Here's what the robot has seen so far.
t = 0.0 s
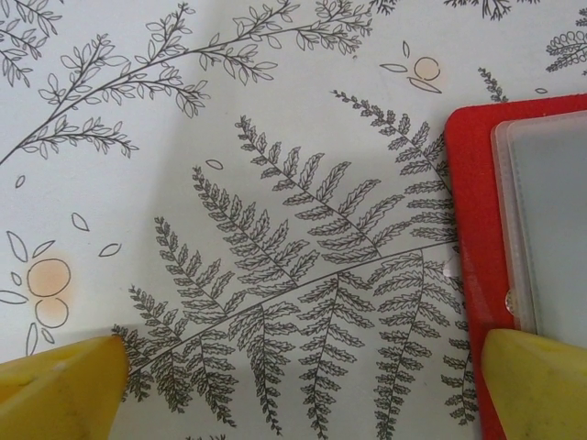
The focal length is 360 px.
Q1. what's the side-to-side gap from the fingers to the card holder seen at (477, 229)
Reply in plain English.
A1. Maybe 4.7cm right.

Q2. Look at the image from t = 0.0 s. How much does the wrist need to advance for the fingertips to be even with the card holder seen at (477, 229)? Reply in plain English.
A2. 1.7cm.

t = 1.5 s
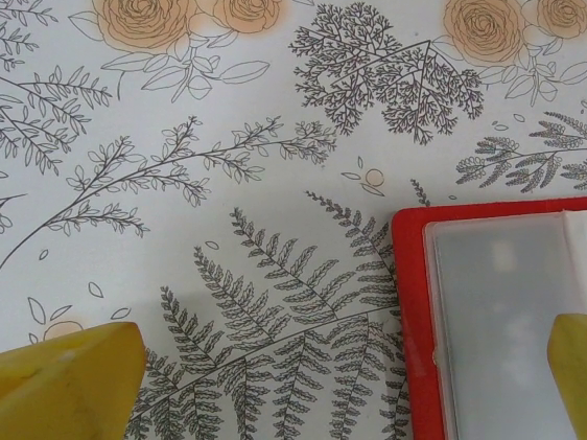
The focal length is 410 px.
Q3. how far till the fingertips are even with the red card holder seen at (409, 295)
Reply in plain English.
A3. Approximately 4.8cm.

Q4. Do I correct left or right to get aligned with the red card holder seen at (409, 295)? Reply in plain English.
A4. right

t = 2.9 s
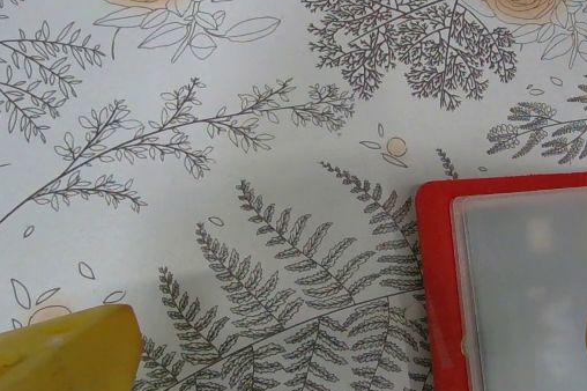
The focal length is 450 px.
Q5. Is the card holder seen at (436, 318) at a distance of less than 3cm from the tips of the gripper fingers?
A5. no

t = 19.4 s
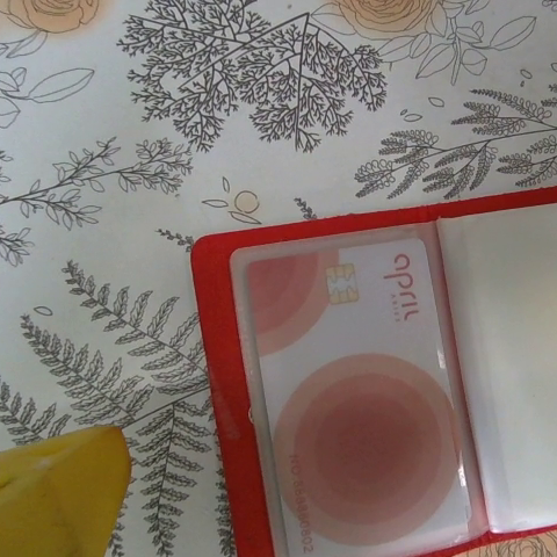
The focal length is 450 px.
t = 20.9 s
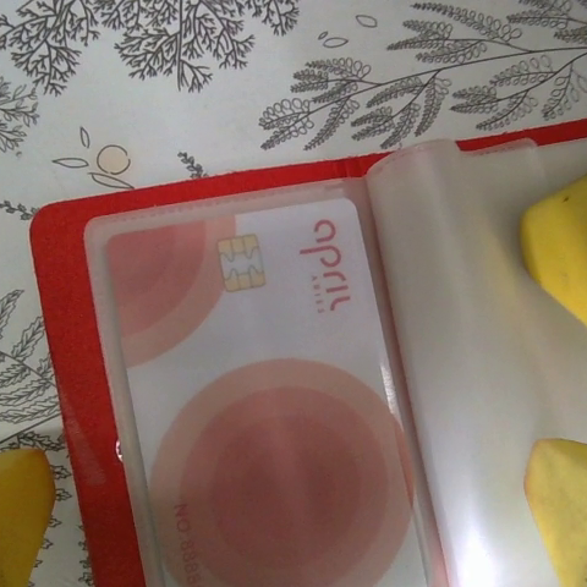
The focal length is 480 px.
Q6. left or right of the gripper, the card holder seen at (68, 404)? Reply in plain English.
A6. Left.

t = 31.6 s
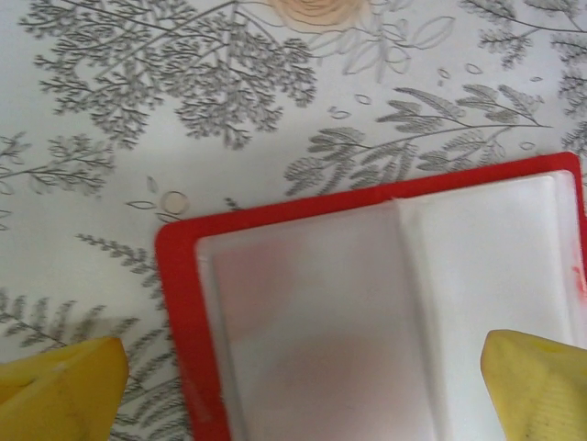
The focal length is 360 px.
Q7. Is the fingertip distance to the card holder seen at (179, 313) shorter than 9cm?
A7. yes

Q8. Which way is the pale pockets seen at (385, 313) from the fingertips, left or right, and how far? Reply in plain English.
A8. Around 2.9cm right.

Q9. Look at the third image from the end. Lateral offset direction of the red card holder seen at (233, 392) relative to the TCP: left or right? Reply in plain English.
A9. Looks like left.

